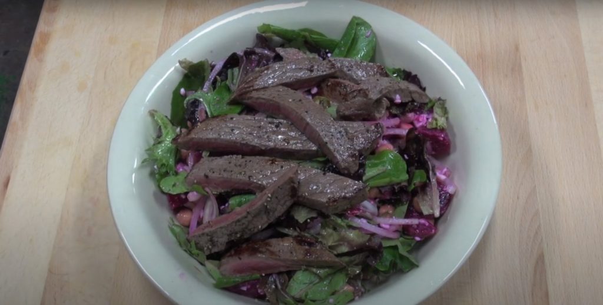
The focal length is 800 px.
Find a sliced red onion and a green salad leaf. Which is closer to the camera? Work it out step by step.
Sliced red onion: pixel (399, 221), depth ~ 51.1 cm
Green salad leaf: pixel (300, 35), depth ~ 56.5 cm
Compare the depths: 51.1 < 56.5
Closer: sliced red onion
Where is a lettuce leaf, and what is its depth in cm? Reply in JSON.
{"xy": [162, 148], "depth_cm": 52.8}
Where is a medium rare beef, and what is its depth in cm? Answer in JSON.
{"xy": [268, 136], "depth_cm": 51.0}
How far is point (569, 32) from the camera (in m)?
0.632
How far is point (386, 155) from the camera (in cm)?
51.2
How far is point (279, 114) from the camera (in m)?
0.526
